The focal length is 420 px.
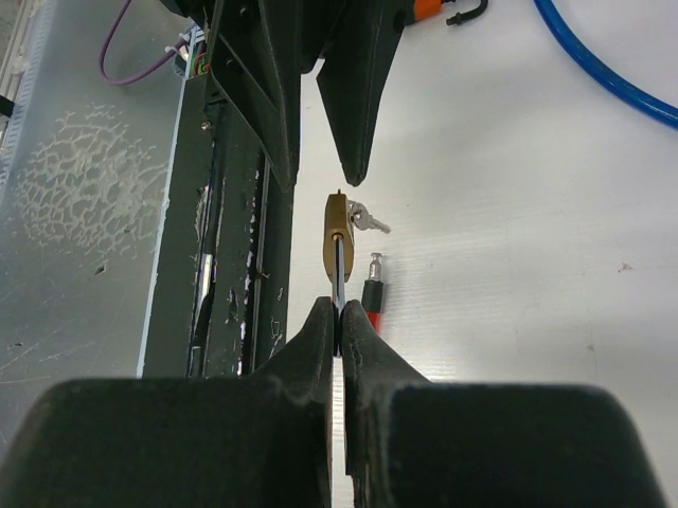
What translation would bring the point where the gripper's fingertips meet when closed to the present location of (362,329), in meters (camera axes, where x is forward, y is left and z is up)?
(-0.039, -0.006, 0.000)

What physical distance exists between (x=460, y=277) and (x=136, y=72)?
534 millimetres

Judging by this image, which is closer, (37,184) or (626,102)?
(626,102)

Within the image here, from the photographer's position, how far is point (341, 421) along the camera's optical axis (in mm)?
101

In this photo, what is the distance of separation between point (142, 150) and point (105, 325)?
0.718 feet

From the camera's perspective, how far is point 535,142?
1.086ft

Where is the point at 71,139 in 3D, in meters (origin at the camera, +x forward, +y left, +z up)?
(0.591, 0.391, 0.173)

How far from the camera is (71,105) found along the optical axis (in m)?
0.617

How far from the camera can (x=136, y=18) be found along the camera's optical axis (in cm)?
61.4

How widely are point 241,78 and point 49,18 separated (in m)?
0.769

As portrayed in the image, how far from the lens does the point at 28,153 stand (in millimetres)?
627

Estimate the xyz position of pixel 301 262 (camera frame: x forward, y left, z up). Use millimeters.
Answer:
(386, 38, -4)

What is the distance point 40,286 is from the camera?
0.525 m

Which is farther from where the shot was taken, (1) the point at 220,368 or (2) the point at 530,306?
(1) the point at 220,368

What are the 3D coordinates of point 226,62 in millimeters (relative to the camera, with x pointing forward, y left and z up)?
(203, 57, 97)

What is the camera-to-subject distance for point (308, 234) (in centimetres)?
39.2

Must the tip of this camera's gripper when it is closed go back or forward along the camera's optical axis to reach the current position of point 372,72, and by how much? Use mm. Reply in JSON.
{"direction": "forward", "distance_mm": 45}

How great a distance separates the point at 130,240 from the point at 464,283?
379 mm

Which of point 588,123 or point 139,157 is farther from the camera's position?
point 139,157

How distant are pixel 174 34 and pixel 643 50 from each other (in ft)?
1.793

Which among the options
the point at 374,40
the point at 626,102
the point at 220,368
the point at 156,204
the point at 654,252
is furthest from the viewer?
the point at 156,204

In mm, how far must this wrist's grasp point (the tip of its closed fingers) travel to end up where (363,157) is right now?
94

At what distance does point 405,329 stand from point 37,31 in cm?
84.5

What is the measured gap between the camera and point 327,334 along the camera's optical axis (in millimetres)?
107

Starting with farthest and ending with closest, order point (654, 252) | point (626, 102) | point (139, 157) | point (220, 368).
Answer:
1. point (139, 157)
2. point (220, 368)
3. point (626, 102)
4. point (654, 252)

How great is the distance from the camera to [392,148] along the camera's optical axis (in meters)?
0.381

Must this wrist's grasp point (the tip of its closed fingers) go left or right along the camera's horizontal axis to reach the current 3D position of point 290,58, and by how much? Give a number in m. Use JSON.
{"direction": "left", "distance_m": 0.021}
